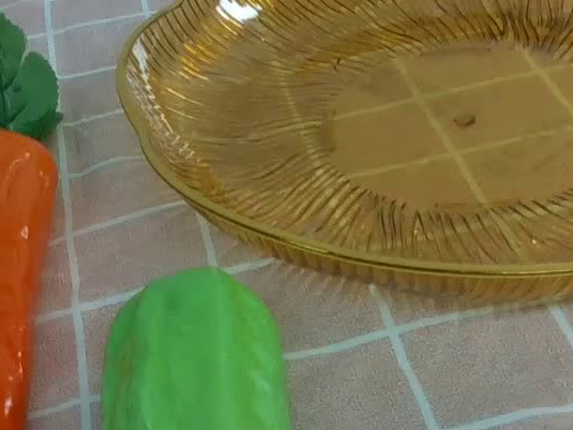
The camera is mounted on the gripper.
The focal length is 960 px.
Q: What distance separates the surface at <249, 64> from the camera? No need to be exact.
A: 40 centimetres
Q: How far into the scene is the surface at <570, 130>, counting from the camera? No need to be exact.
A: 36 centimetres
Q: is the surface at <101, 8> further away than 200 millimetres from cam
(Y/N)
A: Y
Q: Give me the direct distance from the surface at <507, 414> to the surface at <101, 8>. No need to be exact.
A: 31 centimetres
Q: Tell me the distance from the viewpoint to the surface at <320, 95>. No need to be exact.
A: 39 centimetres
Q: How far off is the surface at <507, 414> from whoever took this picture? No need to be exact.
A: 27 centimetres
